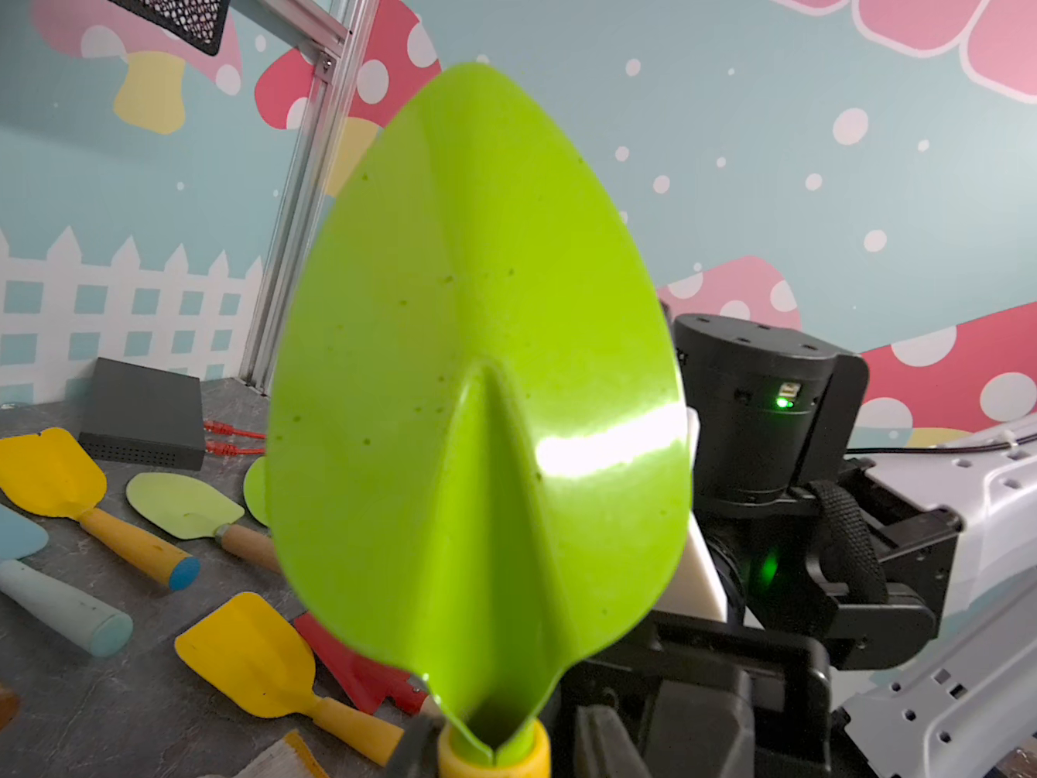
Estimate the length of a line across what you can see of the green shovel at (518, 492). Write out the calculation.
Physical size ~ 6.4 cm
Edge pixels: (269, 509), (690, 482)
Apparent size = sqrt((690 - 269)**2 + (509 - 482)**2) = 422 px
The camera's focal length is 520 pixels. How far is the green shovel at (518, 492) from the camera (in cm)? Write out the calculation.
Distance = focal length * physical size / apparent size = 520 * 6.4 / 422 = 7.9 cm
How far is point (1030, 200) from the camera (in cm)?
49.1
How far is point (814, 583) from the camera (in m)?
0.201
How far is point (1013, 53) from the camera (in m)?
0.472
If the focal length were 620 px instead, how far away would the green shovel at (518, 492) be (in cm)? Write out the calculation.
Distance = focal length * physical size / apparent size = 620 * 6.4 / 422 = 9.4 cm
